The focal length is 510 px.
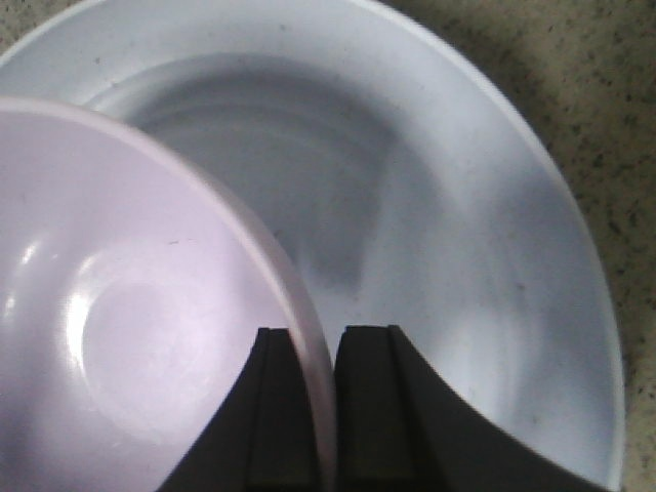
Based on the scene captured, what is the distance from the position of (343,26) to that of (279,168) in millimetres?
46

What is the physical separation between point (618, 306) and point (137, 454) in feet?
0.474

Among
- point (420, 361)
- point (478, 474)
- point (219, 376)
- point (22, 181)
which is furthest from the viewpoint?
point (219, 376)

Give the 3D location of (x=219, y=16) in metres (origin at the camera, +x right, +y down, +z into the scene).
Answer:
(-0.032, -0.063, 0.151)

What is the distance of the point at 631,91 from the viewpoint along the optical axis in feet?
0.480

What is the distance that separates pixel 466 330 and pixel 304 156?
0.071 m

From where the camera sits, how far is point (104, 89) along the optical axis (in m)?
0.166

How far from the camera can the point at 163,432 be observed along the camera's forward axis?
0.152 m

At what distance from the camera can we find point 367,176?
154mm

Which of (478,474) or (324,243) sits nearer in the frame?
(478,474)

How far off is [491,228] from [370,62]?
0.184 ft

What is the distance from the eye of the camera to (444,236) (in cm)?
14.5

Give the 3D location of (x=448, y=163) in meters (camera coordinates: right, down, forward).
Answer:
(0.032, -0.019, 0.140)

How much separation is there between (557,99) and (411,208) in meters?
0.053

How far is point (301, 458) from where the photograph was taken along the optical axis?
7.1 centimetres

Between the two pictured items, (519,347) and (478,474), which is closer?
(478,474)

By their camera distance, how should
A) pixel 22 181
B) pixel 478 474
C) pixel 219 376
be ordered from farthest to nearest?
pixel 219 376 → pixel 22 181 → pixel 478 474

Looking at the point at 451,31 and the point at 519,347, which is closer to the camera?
the point at 519,347

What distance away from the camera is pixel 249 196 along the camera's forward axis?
0.533ft

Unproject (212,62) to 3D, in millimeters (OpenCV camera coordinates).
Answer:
(-36, -52, 157)

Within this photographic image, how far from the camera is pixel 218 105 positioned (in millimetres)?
164

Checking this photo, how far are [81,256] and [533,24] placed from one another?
150 mm

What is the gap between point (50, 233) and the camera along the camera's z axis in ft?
0.467
